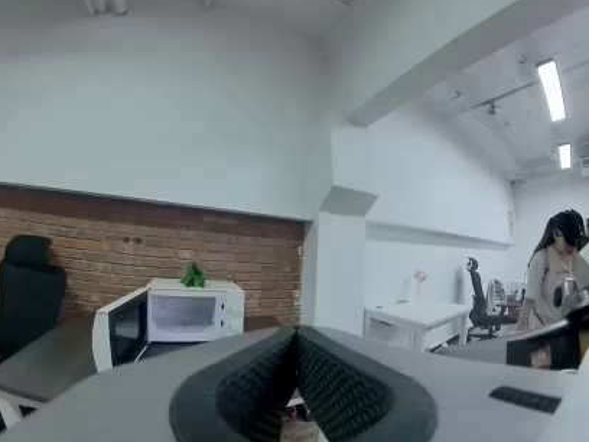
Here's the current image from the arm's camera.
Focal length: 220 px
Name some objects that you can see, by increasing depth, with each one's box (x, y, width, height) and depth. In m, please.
1. white microwave: [92, 279, 152, 92], 0.897 m
2. green plant: [182, 261, 24, 26], 0.932 m
3. white desk: [364, 298, 107, 53], 1.224 m

